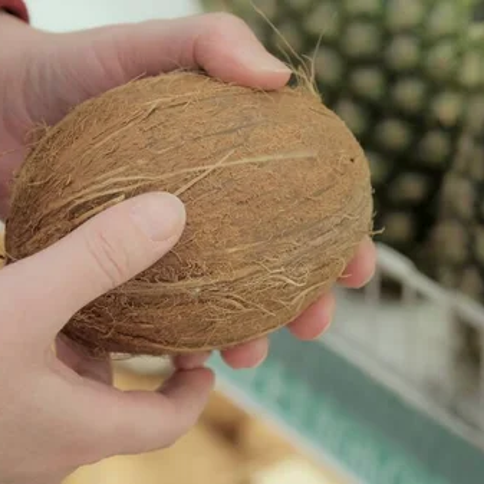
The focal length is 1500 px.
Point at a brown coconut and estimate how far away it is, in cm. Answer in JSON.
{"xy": [229, 193], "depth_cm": 51.3}
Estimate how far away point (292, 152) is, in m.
0.525
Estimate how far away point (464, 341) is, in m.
0.708
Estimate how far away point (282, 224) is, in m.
0.518
